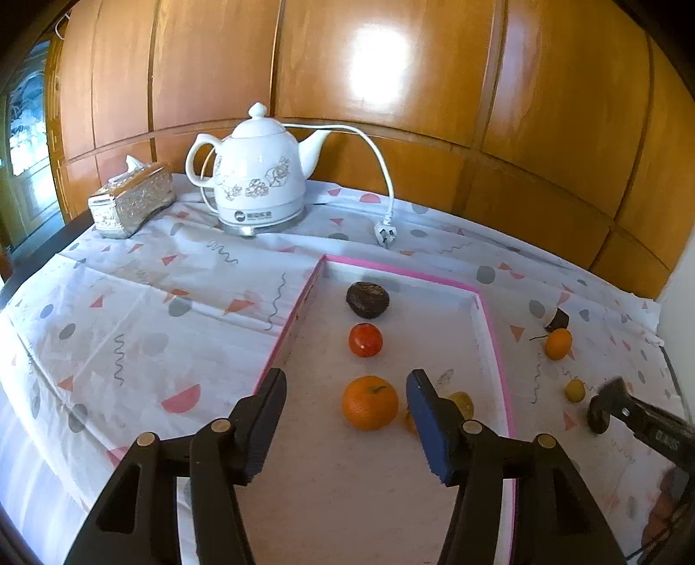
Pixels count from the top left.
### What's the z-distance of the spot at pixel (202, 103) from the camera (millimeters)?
399

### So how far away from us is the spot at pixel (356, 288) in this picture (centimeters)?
26.1

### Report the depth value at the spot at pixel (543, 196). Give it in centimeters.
38.3

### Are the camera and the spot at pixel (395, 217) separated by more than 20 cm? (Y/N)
Y

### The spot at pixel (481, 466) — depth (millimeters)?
55

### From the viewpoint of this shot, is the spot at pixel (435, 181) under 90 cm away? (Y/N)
Y

